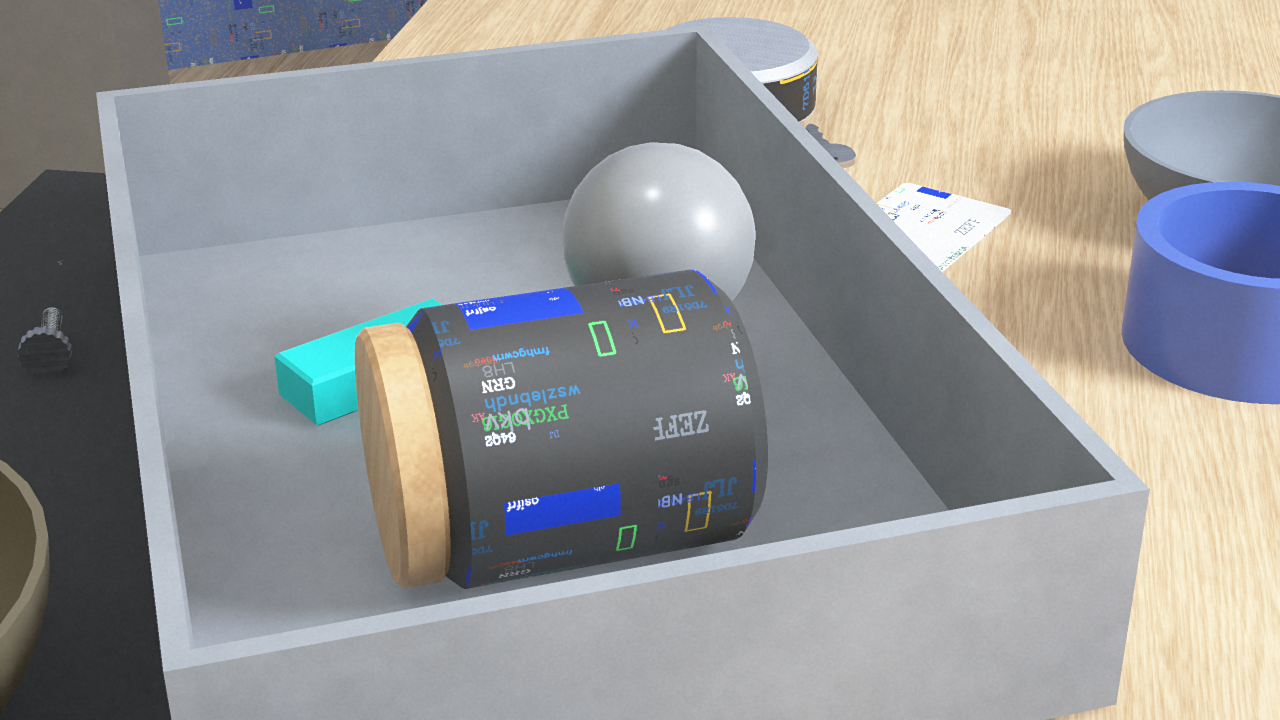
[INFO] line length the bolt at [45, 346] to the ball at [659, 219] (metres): 0.249
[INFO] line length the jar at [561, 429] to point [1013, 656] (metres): 0.142
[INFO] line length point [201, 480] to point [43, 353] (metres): 0.106
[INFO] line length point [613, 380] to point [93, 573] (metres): 0.186
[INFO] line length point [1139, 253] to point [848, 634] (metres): 0.271
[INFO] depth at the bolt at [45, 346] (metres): 0.698
